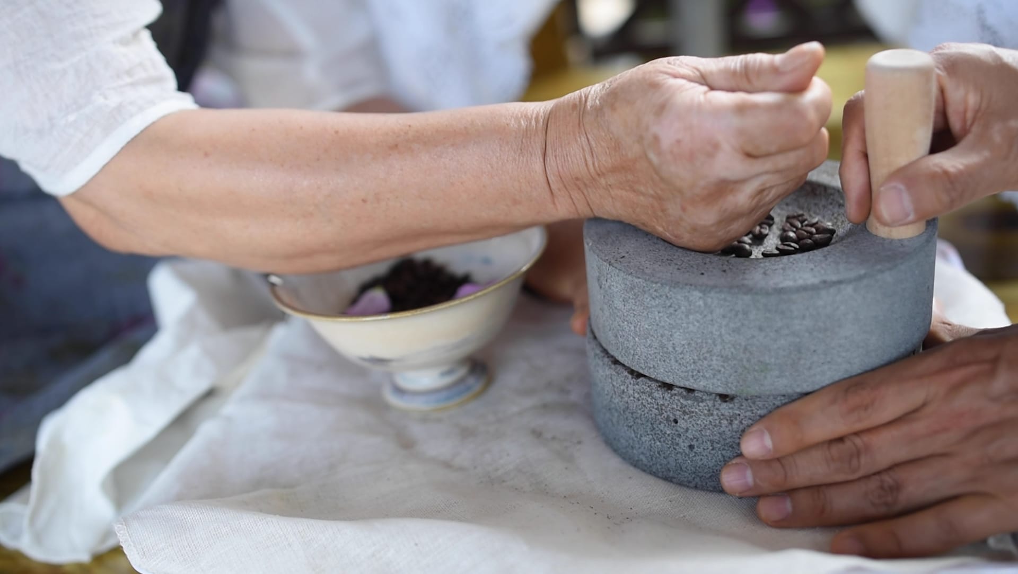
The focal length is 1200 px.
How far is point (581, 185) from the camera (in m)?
0.55
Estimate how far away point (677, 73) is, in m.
0.50
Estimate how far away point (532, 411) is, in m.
0.61
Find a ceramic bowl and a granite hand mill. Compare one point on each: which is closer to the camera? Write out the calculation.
Ceramic bowl: at (420, 331), depth ≈ 58.6 cm
Granite hand mill: at (758, 306), depth ≈ 48.4 cm
Comparison: 48.4 < 58.6
Closer to the camera: granite hand mill
